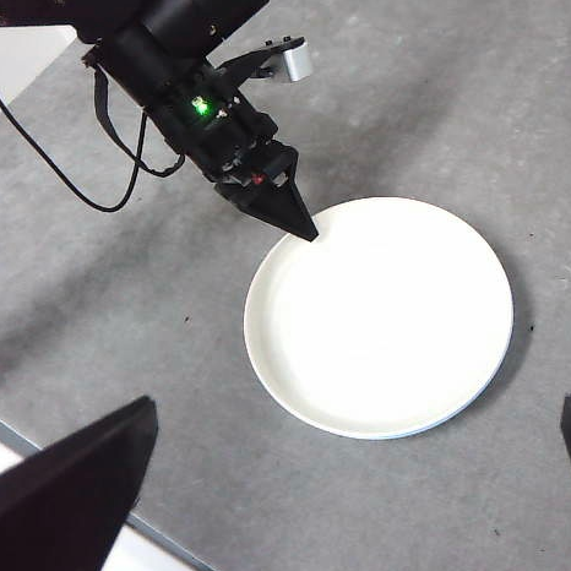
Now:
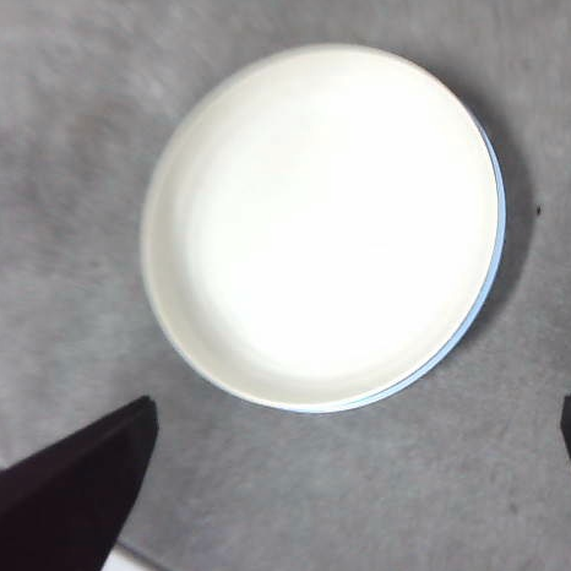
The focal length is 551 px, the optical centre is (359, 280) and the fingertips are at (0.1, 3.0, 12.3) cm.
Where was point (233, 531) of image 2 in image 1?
[270, 534]
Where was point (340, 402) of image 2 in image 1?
[374, 434]
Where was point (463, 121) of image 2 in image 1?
[490, 259]
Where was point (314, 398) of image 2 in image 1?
[354, 431]
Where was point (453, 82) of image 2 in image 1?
[483, 235]
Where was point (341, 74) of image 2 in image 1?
[398, 215]
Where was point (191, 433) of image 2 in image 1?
[247, 454]
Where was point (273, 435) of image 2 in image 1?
[316, 462]
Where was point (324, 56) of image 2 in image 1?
[388, 203]
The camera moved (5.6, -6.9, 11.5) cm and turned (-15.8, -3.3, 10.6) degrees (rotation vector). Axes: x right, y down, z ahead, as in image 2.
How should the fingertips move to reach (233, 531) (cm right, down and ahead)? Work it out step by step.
Match in image 1: (270, 534)
Lens distortion: small
Without the rotation = (270, 534) rotated by (15.8, 3.3, -10.6) degrees = (339, 374)
Parallax in y = 374 - 531 = -157 px
Pixels from centre = 374 - 280 = 94 px
Depth = (focal length * move down - pixels from centre * move ahead) / parallax = (551 * (-6.9) - 94 * 11.5) / (-157) = (-3801.9 - 1081) / (-157) = -4882.9 / (-157) = 31.1 cm
Right of the camera = (x - centre x) * depth / focal length = (233 - 359) * 31.1 / 551 = -7.1 cm
Down from the camera = (y - centre y) * depth / focal length = (531 - 280) * 31.1 / 551 = 14.2 cm
From the fingertips = (right, down, depth) - fingertips = (-7.1, 14.2, 31.1) - (0.1, 3.0, 12.3) = (-7.2, 11.2, 18.8) cm
If I closed now, would that point be between the fingertips? no
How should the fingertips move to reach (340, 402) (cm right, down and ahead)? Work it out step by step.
Match in image 1: (374, 434)
Lens distortion: small
Without the rotation = (374, 434) rotated by (15.8, 3.3, -10.6) degrees = (418, 271)
Parallax in y = 271 - 402 = -131 px
Pixels from centre = 271 - 280 = -9 px
Depth = (focal length * move down - pixels from centre * move ahead) / parallax = (551 * (-6.9) - (-9) * 11.5) / (-131) = (-3801.9 - (-103.5)) / (-131) = -3698.4 / (-131) = 28.2 cm
Right of the camera = (x - centre x) * depth / focal length = (340 - 359) * 28.2 / 551 = -1.0 cm
Down from the camera = (y - centre y) * depth / focal length = (402 - 280) * 28.2 / 551 = 6.2 cm
From the fingertips = (right, down, depth) - fingertips = (-1.0, 6.2, 28.2) - (0.1, 3.0, 12.3) = (-1.1, 3.2, 15.9) cm
If I closed now, would that point be between the fingertips? no
